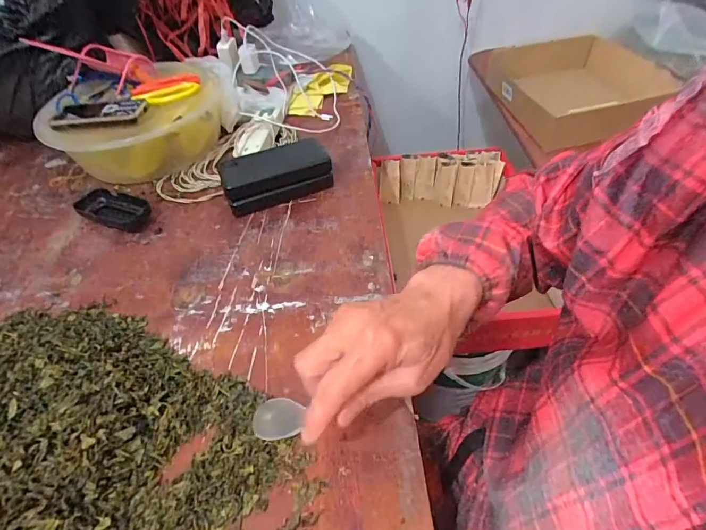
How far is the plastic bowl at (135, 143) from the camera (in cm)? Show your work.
Edge pixels: (37, 139), (219, 90)
Real size ≈ 31.8 cm
Apparent size = √((219 - 37)² + (139 - 90)²) = 188 px
Focal length ≈ 400 px
Distance from the camera = focal length × real size / apparent size = 400 × 31.8 / 188 = 67.7 cm
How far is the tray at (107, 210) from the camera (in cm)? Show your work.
Edge pixels: (75, 201), (149, 222)
Real size ≈ 11.1 cm
Apparent size = √((149 - 75)² + (222 - 201)²) = 77 px
Distance from the camera = focal length × real size / apparent size = 400 × 11.1 / 77 = 57.7 cm
